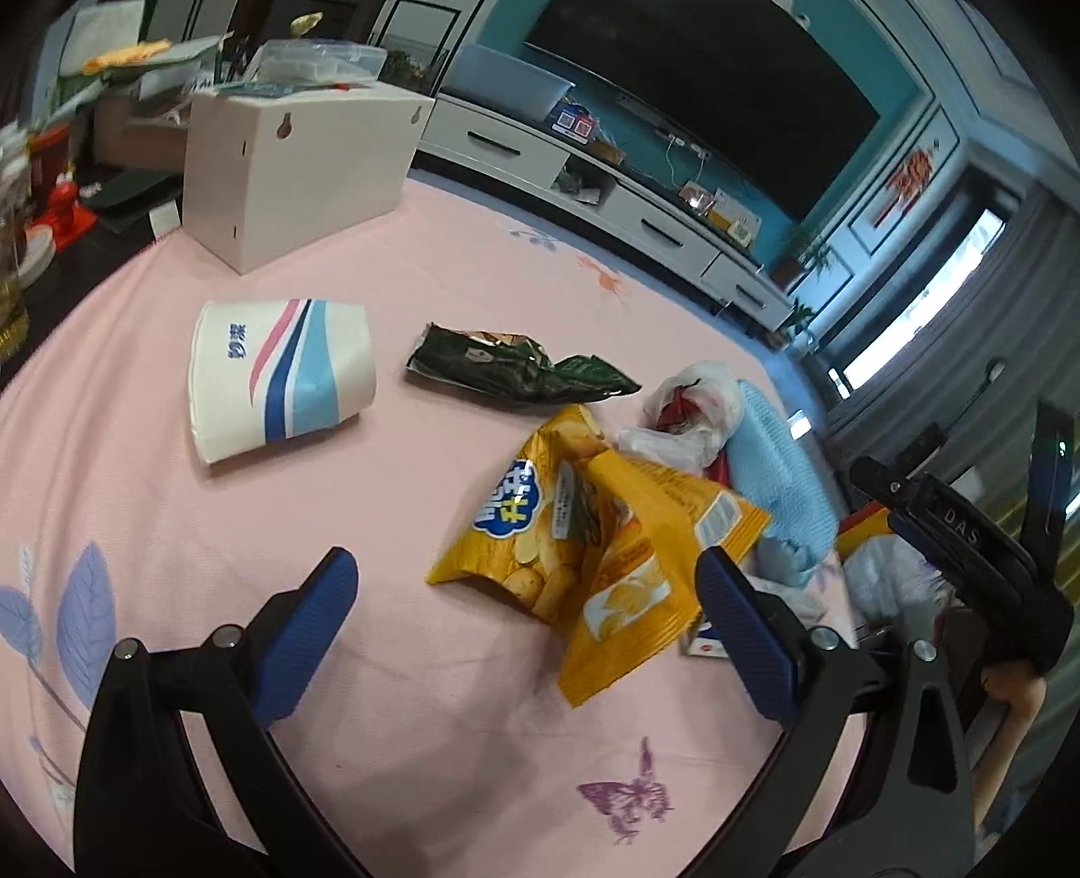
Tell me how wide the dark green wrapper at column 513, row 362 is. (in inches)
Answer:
Around 1.7 in.
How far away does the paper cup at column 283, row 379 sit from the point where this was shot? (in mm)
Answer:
Around 152 mm.
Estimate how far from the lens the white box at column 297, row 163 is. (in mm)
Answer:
Around 192 mm.
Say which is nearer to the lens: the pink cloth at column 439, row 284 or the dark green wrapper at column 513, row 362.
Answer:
The dark green wrapper.
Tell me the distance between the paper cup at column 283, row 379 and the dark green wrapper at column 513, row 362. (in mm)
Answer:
Around 119 mm.
